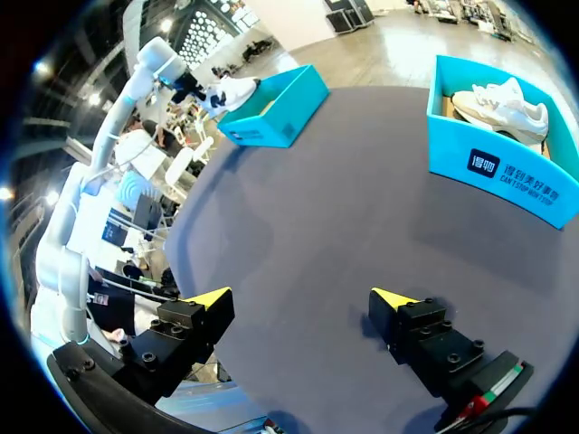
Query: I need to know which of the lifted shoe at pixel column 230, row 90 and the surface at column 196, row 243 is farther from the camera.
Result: The surface at column 196, row 243
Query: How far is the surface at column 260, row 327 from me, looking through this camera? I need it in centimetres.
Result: Approximately 37.0 centimetres
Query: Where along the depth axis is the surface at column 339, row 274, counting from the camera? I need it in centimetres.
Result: Approximately 33.5 centimetres
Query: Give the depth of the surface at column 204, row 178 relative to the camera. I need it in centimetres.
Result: Approximately 84.4 centimetres
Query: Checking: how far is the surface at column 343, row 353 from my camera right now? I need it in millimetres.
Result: Approximately 268 millimetres
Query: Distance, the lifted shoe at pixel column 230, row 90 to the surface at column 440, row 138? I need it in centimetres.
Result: Approximately 59.2 centimetres
